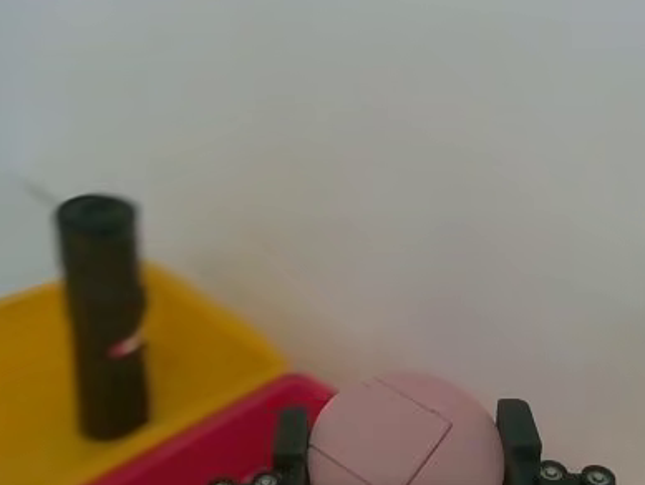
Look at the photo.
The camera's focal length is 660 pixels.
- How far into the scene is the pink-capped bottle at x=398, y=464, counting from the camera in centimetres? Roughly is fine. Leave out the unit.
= 15
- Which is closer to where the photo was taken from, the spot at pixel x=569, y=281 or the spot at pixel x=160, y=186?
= spot at pixel x=569, y=281
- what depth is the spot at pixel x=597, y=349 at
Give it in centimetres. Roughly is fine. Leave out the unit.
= 29
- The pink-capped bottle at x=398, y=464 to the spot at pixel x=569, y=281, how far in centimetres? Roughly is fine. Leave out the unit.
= 17
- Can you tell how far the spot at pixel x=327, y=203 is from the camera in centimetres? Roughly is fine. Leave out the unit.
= 41
